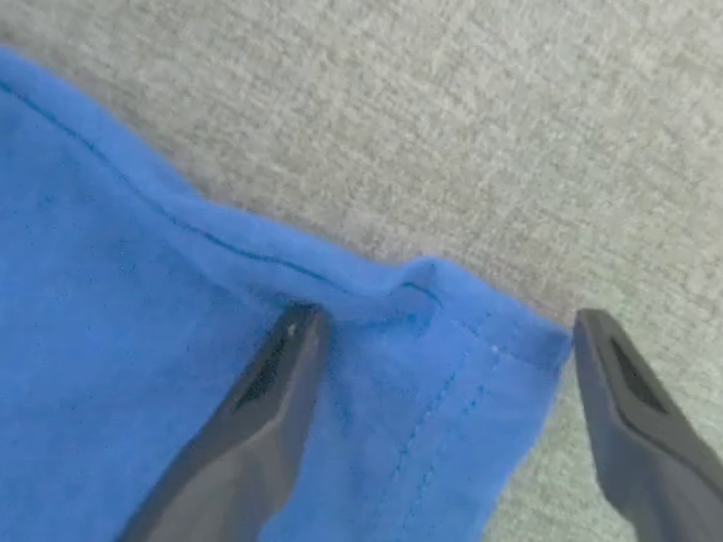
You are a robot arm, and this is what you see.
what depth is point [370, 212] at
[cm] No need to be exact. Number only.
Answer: 10
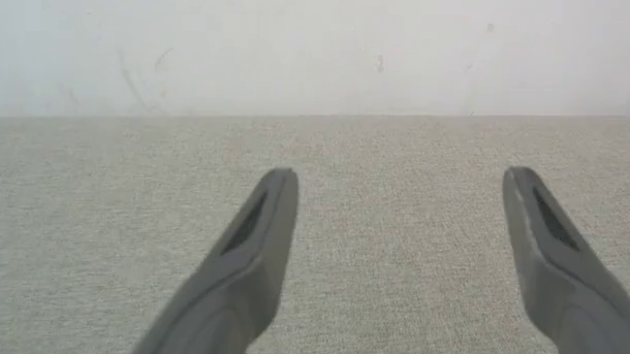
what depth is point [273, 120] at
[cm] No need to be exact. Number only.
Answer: 42
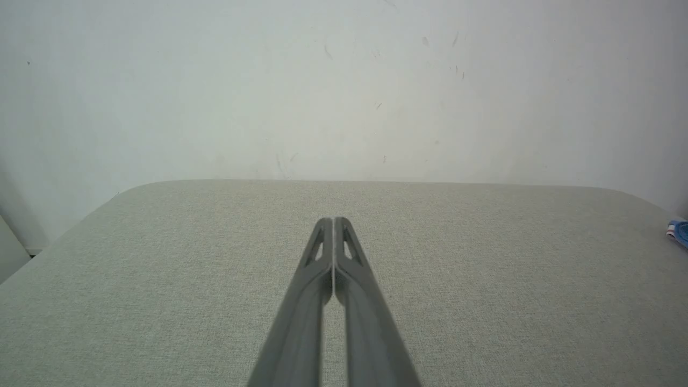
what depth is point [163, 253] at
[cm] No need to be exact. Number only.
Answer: 32
